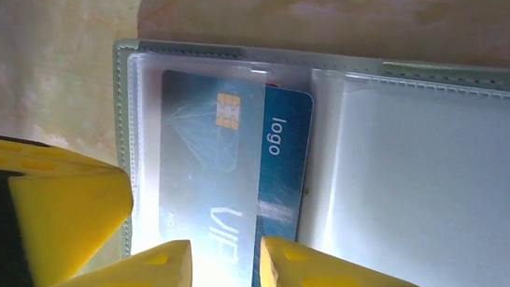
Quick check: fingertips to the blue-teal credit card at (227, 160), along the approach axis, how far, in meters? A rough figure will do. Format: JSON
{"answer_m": 0.03}
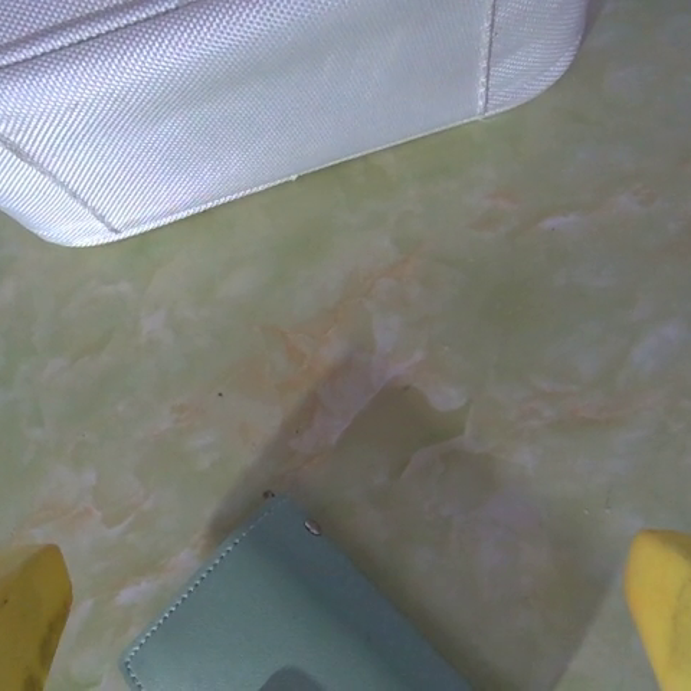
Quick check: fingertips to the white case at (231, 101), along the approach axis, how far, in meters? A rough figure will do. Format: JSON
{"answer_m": 0.13}
